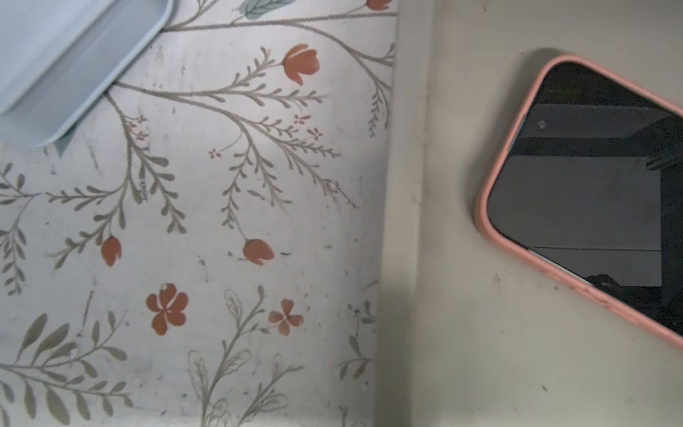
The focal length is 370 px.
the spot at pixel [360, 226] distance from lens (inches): 6
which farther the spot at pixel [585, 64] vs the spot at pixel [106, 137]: spot at pixel [106, 137]
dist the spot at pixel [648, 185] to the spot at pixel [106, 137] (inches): 8
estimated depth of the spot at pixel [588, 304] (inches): 5
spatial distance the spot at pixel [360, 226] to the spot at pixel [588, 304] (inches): 3
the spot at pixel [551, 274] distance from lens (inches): 5
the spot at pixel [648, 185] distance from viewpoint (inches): 5
